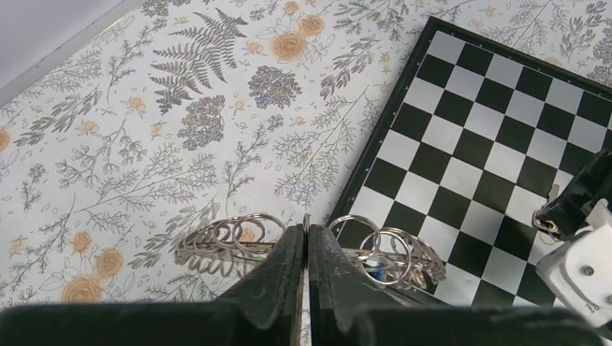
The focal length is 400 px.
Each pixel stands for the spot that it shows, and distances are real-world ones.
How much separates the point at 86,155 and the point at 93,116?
0.160ft

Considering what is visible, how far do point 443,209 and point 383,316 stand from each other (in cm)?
39.3

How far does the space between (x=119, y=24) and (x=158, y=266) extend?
310 mm

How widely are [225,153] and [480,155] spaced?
277mm

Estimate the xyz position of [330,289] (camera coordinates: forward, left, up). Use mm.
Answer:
(86, -5, -25)

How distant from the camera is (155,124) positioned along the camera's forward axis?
0.466m

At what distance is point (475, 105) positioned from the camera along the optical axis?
17.37 inches

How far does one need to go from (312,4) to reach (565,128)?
33.3 cm

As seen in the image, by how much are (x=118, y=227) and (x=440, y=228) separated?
0.335 meters

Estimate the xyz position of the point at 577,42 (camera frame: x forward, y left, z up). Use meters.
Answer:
(0.489, -0.337, 0.162)

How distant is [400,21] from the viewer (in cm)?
50.4

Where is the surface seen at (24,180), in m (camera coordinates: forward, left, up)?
(0.448, 0.310, -0.009)

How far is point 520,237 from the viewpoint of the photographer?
1.288ft

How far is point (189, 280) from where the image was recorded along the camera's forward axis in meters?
0.409

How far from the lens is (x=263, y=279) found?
9.1 centimetres

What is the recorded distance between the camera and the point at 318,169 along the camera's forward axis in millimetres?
444

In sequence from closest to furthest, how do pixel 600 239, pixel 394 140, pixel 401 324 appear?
1. pixel 401 324
2. pixel 600 239
3. pixel 394 140

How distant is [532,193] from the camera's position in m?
0.407

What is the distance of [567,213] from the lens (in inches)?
10.38

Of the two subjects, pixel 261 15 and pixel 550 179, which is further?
pixel 261 15

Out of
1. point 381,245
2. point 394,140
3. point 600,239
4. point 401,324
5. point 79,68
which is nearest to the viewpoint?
point 401,324

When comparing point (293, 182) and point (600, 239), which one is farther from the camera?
point (293, 182)

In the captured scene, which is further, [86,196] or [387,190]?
[86,196]
